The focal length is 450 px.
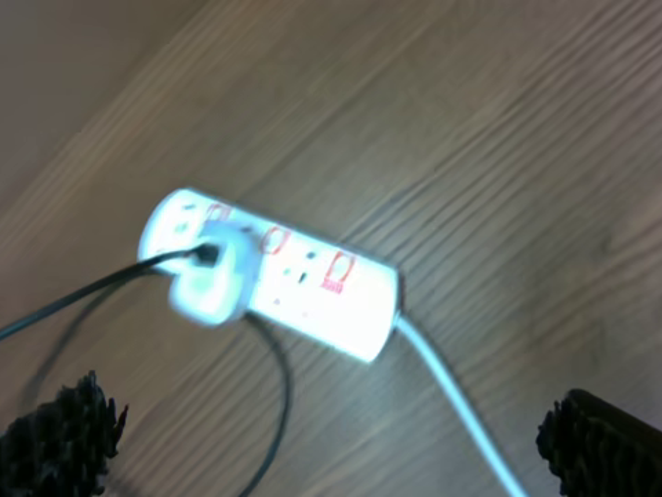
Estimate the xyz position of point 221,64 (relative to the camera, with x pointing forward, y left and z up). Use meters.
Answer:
(0.391, 0.095, 0.161)

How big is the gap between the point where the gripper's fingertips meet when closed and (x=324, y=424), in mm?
256

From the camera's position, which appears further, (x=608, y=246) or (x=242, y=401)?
(x=242, y=401)

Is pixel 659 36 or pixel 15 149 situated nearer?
pixel 659 36

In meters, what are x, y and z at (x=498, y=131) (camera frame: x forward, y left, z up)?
(0.322, -0.122, 0.085)

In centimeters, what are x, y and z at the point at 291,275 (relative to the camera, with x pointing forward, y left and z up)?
(32.2, 2.8, -1.9)

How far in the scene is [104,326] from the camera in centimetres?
39.4

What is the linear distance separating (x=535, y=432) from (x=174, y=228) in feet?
0.98

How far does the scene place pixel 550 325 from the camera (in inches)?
11.76

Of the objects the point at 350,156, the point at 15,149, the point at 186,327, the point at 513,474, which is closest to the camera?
the point at 513,474

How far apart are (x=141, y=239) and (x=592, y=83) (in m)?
0.38

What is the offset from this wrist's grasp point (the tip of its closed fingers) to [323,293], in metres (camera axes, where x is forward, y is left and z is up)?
(0.219, 0.007, 0.003)

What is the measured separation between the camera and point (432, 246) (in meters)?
0.33

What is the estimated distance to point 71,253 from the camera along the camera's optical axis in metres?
0.41

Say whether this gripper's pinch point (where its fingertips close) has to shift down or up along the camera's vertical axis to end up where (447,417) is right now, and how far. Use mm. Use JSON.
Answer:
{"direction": "down", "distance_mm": 83}

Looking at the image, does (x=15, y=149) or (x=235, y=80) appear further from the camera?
(x=15, y=149)

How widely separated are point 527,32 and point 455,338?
9.07 inches

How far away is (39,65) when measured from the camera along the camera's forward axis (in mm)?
444

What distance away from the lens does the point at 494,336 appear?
12.10 inches

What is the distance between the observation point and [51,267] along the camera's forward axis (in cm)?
41.6

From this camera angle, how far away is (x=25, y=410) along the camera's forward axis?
406mm

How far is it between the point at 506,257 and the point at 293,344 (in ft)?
0.56

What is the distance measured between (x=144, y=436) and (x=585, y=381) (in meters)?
0.34

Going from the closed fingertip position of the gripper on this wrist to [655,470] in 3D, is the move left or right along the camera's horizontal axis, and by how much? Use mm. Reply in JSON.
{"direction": "right", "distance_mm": 47}

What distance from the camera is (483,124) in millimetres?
325

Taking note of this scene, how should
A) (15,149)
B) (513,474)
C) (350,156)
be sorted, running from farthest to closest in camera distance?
(15,149)
(350,156)
(513,474)

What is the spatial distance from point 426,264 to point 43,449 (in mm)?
279
